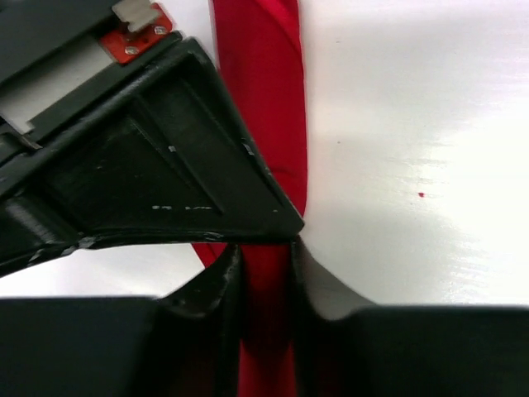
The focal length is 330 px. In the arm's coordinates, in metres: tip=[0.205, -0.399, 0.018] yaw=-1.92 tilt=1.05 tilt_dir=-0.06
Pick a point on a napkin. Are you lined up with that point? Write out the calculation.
Napkin: at (264, 83)
Spot straight below the gripper: (265, 240)
Gap right in the image ≈ 0.002 m
Gap up in the image ≈ 0.073 m
Image right, in the arm's axes = (cos(yaw), sin(yaw)) = (cos(-1.92), sin(-1.92)) = (-0.342, -0.940)
Image up, in the arm's axes = (-sin(yaw), cos(yaw)) = (0.940, -0.342)
Move = gap right × image right + gap up × image up = 0.002 × (-0.342, -0.940) + 0.073 × (0.940, -0.342) = (0.068, -0.027) m
Target = tip + move = (0.205, -0.399) + (0.068, -0.027) = (0.273, -0.426) m
Distance to move = √(0.068² + (-0.027)²) = 0.073 m
Lined up (within 0.02 m)? 0.073 ≥ 0.02, so no
